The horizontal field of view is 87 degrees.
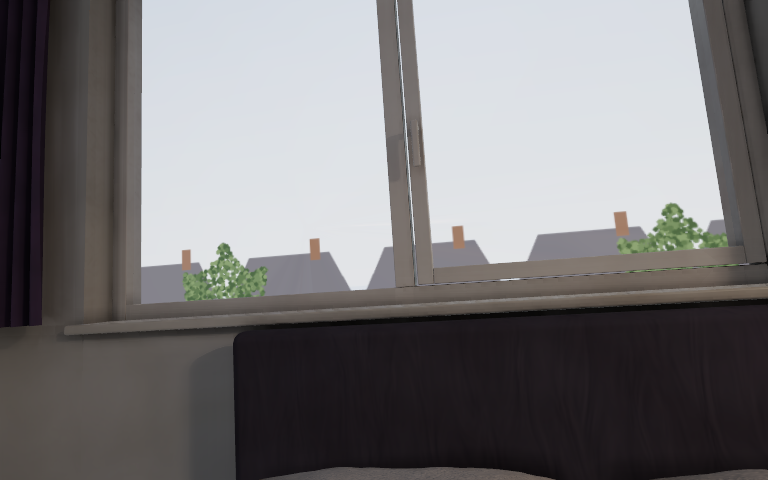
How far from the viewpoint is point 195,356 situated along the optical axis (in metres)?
1.004

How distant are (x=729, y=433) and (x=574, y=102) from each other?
2531 millimetres

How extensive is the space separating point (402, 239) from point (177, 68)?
3241 mm

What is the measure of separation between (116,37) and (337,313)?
1126 millimetres

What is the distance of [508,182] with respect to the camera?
279.6 cm

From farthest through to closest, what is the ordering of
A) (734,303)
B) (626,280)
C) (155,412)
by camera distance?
(155,412)
(626,280)
(734,303)

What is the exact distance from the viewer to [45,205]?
112.7 centimetres

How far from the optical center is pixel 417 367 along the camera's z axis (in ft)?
2.662

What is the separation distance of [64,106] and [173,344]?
0.759 m

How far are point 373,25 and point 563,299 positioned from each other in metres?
2.892

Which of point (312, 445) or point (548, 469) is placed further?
point (312, 445)

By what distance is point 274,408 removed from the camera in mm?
853

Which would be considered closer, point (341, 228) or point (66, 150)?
point (66, 150)

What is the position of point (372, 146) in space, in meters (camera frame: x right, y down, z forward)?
(-0.085, -0.692, 2.993)

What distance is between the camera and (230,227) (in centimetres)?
312.5

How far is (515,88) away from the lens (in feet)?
9.363

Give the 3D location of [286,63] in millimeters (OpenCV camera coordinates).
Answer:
(-768, -1391, 3185)

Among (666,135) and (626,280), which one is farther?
(666,135)

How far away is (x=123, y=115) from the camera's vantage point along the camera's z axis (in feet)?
4.004

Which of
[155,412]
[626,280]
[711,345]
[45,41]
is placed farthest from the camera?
[45,41]

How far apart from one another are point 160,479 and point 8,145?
94.8cm

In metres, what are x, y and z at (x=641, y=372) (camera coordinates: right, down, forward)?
(0.472, 0.243, 0.742)

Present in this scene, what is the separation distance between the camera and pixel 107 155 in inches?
46.85
